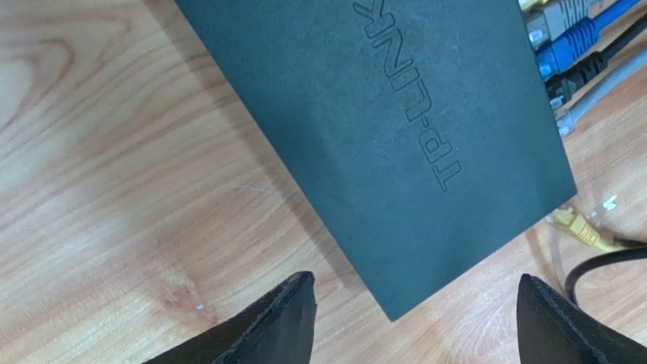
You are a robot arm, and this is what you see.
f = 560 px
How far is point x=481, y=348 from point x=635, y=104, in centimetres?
14.7 cm
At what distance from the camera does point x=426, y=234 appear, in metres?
0.216 m
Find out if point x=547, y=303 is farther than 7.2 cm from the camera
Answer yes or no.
yes
